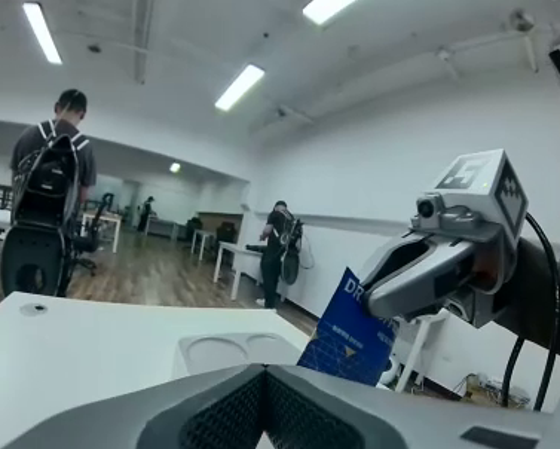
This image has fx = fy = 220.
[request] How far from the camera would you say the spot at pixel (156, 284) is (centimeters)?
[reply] 272.7 centimeters
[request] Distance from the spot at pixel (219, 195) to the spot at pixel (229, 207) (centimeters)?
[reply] 44.4 centimeters
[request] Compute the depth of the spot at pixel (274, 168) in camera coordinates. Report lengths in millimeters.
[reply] 4348 millimeters
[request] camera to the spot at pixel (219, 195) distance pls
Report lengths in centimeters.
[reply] 571.8 centimeters
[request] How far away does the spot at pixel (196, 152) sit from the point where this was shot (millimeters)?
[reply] 4143 millimeters
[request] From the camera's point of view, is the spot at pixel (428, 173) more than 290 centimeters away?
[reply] no
